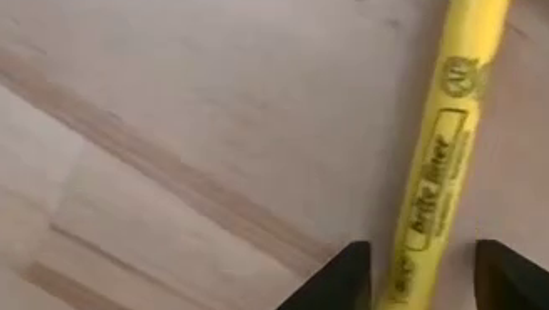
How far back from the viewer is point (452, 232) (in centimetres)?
10.5

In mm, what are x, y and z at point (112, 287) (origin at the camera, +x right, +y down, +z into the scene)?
(-37, 31, 137)

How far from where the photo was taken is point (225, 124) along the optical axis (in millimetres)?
112

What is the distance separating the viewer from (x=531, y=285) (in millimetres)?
76

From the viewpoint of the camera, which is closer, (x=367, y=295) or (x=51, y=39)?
(x=367, y=295)

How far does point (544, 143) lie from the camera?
0.09 m

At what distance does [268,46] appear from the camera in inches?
4.10

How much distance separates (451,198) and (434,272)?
0.02 metres

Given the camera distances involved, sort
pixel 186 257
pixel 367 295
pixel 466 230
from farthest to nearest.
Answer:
pixel 186 257 → pixel 466 230 → pixel 367 295

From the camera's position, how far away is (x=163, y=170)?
121 mm

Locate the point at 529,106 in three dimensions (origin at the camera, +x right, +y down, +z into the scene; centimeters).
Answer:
(4.6, -0.9, 9.2)

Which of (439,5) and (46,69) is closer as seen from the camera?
(439,5)

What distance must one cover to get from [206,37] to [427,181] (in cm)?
5.0

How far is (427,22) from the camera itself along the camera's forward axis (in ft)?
0.31

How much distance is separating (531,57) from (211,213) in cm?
7.2

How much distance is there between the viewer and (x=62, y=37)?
0.383ft
